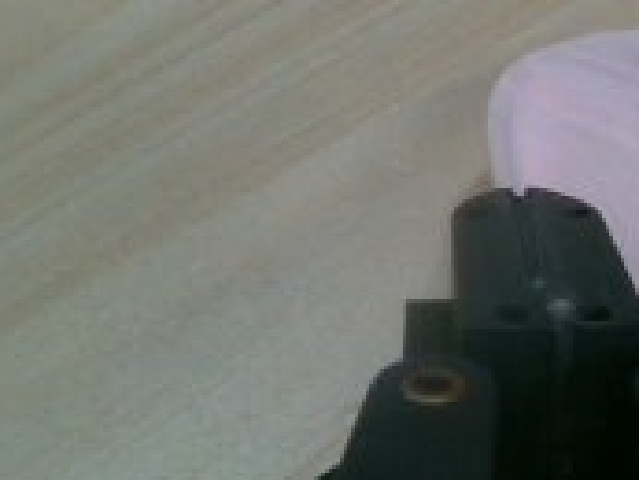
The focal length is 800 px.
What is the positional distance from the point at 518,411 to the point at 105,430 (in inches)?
2.80

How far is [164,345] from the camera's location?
132mm

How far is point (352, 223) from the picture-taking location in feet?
0.460

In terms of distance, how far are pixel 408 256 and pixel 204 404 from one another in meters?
0.041

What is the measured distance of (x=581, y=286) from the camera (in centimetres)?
8.3

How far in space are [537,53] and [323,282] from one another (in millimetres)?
57

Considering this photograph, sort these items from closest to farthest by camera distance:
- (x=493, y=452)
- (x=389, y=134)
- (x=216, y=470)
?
(x=493, y=452)
(x=216, y=470)
(x=389, y=134)

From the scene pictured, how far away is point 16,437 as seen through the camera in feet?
0.416

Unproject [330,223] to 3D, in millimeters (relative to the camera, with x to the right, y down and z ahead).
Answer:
(2, -3, 140)

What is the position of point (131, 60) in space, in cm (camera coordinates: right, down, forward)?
(-3.4, -3.3, 15.4)

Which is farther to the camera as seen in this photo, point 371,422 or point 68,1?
point 68,1

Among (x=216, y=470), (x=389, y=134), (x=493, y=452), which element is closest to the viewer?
(x=493, y=452)

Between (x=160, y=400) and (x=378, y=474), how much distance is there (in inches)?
2.85

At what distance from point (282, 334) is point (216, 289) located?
1.3cm

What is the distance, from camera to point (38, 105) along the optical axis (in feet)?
0.492

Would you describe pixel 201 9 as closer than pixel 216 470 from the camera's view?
No

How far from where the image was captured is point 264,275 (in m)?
0.136

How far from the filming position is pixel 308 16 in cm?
15.8

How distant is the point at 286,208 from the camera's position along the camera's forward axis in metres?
0.141

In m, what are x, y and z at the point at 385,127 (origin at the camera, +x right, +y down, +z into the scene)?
(0.013, -0.021, 0.148)

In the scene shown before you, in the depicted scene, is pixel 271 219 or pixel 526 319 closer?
pixel 526 319

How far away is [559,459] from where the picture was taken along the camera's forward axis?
7.8cm
